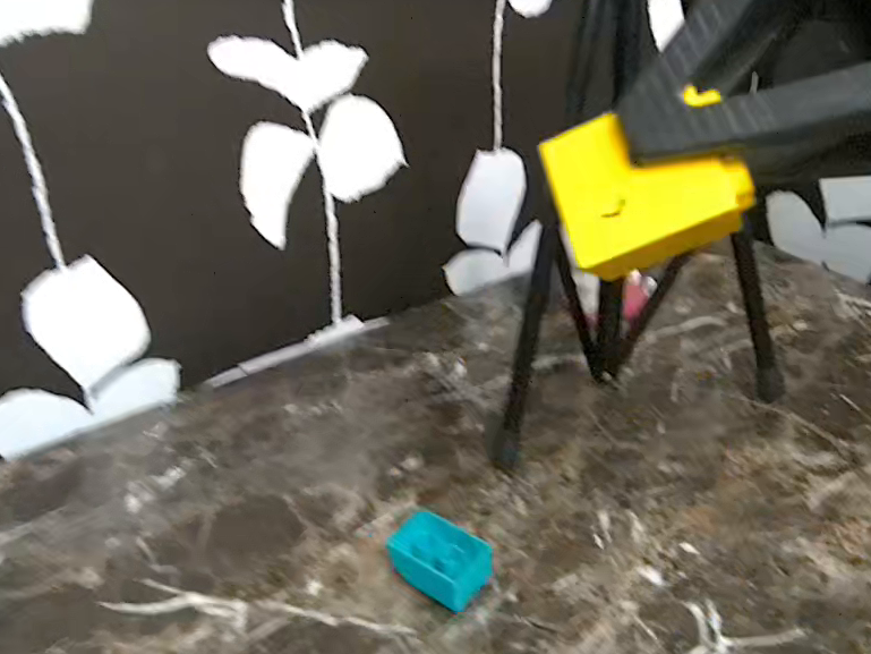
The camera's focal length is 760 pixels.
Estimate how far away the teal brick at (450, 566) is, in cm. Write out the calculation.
Real span ≈ 5.7 cm
Opposite edges: (394, 532), (484, 586)
Span in the image = √((484 − 394)² + (586 − 532)²) = 105 px
Depth = focal length × real span ÷ span in the image = 760 × 5.7 ÷ 105 = 41.3 cm
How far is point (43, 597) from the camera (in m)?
0.418
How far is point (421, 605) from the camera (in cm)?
40.4
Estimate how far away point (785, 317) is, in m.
0.644
